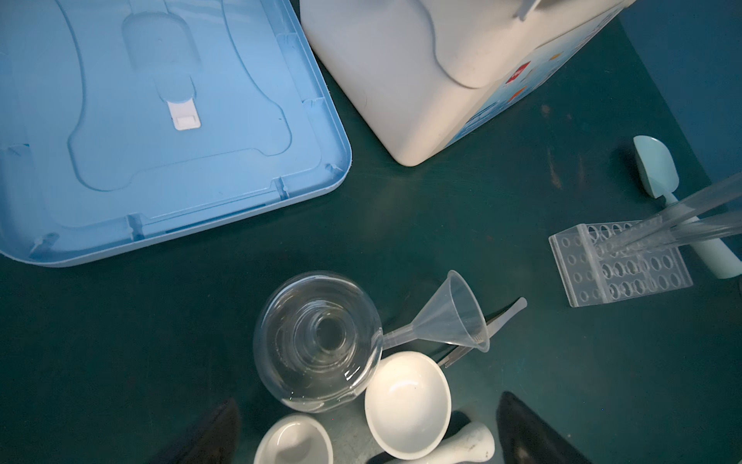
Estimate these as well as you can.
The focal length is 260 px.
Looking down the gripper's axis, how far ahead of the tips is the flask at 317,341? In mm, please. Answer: 48 millimeters.
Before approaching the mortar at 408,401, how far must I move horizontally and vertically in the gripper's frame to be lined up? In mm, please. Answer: Right: 32 millimeters, down: 90 millimeters.
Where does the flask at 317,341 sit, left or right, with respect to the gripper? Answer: Left.
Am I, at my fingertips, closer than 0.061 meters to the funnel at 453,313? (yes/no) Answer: No.
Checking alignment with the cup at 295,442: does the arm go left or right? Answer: Left.
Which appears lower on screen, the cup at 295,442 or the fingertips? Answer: The cup at 295,442.
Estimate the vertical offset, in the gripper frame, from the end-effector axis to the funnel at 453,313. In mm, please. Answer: Down: 35 millimeters.
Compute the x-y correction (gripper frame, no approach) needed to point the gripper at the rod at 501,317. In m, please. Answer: Right: 0.128 meters, down: 0.073 meters.
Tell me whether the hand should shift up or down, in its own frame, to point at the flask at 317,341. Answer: Down.
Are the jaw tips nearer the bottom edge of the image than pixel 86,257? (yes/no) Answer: Yes.
